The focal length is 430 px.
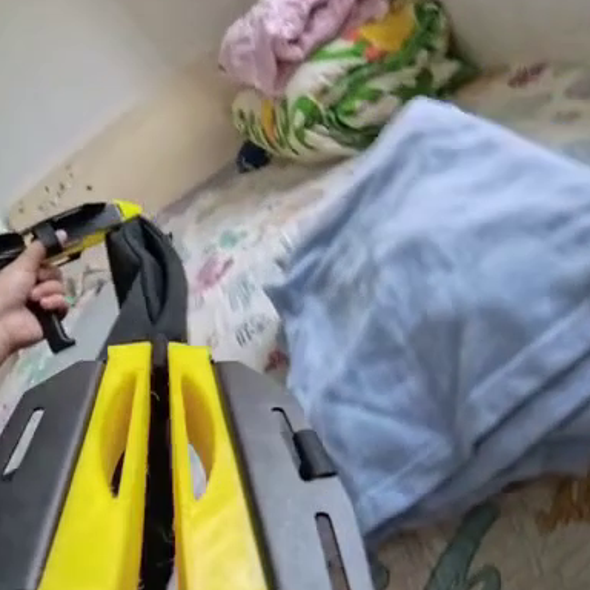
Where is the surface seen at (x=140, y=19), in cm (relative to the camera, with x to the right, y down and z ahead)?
(-98.7, -211.5, 282.9)

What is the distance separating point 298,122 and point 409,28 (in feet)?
1.961

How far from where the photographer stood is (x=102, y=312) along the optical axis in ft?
5.596

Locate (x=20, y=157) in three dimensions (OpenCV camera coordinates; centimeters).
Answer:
(-207.1, -118.0, 291.2)

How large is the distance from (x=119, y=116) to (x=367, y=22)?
6.974 ft

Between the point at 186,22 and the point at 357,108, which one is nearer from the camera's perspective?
the point at 357,108

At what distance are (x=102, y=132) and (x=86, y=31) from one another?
0.828 m

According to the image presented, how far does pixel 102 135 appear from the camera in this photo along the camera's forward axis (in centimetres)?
300.2

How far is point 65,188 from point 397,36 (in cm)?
261.9

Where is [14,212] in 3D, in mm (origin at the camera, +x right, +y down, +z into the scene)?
(-2129, -723, 2907)

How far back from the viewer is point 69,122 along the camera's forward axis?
293.4 cm

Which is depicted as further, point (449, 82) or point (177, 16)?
point (177, 16)

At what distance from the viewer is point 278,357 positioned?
0.693 meters

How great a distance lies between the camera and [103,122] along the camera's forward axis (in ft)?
9.809

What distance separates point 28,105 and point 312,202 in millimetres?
2766

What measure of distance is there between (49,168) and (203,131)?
123.7 cm

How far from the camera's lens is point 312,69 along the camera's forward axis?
158.5 cm

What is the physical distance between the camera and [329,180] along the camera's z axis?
59.81 inches

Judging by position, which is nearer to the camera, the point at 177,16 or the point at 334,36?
the point at 334,36

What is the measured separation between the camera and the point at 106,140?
3.018 m

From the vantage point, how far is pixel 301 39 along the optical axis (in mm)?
1611
